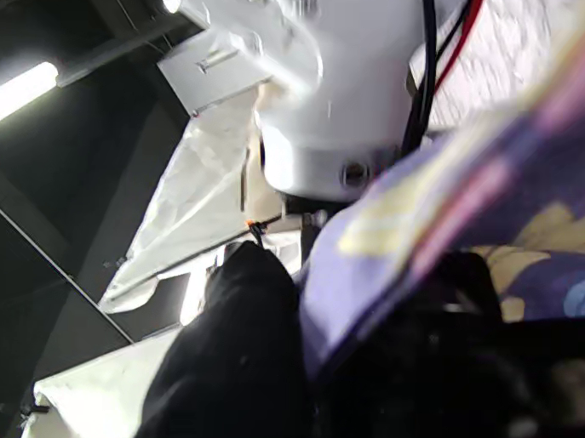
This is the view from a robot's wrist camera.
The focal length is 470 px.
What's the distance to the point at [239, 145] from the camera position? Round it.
around 218 cm
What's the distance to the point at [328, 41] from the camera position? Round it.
around 17 cm
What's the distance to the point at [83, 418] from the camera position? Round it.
around 108 cm
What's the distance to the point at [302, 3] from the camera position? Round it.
around 17 cm
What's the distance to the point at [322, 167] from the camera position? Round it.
around 20 cm
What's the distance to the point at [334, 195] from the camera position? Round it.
around 20 cm
